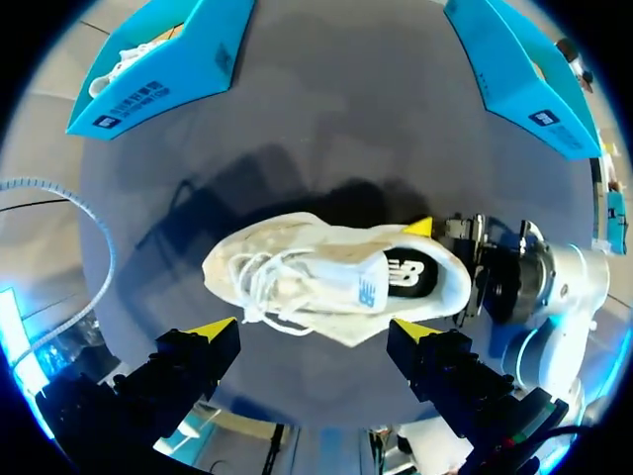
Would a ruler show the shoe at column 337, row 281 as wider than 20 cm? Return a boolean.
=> false
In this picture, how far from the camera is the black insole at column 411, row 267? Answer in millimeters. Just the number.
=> 218
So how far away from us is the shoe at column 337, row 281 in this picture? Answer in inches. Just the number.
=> 6.6
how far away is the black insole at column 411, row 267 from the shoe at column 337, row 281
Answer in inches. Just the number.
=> 4.1
